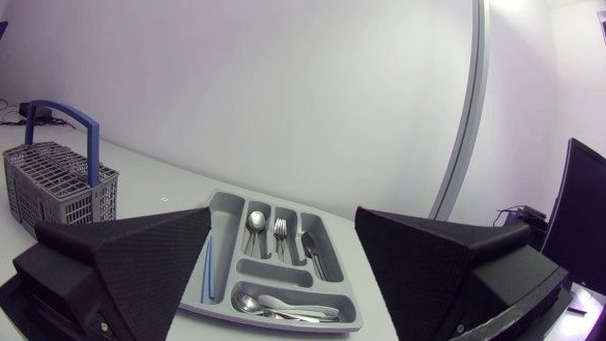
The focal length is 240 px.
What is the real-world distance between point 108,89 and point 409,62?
3.935ft

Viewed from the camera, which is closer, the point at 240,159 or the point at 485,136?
the point at 240,159

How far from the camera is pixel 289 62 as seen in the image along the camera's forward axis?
0.727 m

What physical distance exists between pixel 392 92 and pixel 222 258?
75.6 cm

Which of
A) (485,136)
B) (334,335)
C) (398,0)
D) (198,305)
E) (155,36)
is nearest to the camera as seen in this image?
(198,305)

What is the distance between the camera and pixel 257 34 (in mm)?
690

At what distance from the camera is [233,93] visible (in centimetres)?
73.3

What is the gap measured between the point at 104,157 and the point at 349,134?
0.855 m

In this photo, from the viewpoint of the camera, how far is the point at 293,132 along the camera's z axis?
785mm

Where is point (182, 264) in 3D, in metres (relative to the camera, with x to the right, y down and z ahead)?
(-0.043, 0.036, 0.074)

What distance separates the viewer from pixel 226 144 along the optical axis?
2.534 ft

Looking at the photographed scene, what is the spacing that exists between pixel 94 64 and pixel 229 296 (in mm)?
1048

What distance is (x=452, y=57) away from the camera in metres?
0.771

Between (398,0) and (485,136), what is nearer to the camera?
(398,0)

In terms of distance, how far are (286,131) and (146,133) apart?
20.75 inches

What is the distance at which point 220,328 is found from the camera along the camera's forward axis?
247mm

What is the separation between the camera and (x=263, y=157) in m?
0.795

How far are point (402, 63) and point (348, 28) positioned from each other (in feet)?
0.787

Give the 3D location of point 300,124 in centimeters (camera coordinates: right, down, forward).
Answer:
(-0.6, -15.3, 78.1)

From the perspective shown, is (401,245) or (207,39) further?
(207,39)

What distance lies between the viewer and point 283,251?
48.1cm

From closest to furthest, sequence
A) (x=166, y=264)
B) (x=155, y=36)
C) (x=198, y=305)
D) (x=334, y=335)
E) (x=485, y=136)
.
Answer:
(x=166, y=264) → (x=198, y=305) → (x=334, y=335) → (x=155, y=36) → (x=485, y=136)

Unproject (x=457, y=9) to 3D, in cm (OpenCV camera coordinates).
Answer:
(73.6, -71.0, 71.7)
